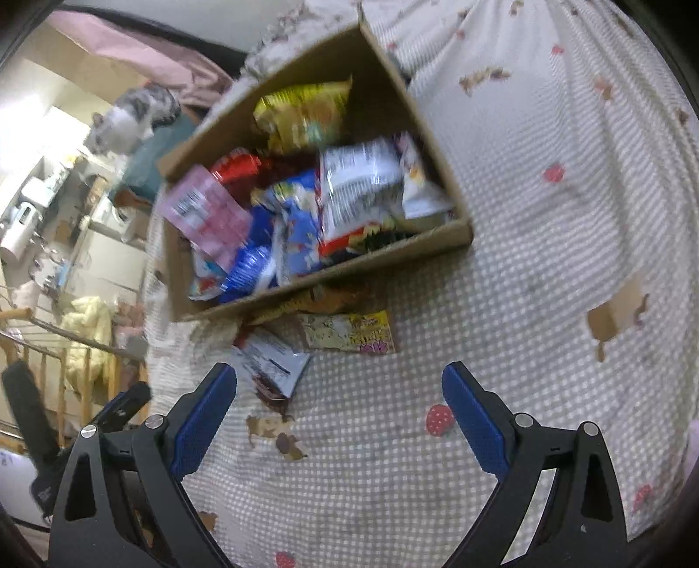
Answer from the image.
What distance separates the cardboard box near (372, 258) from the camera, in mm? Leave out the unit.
140
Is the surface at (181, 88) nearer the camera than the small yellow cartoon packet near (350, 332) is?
no
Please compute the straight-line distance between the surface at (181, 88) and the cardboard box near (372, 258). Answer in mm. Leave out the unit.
1041
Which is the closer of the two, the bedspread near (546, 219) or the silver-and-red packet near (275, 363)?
bedspread
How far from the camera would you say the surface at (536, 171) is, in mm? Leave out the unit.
162
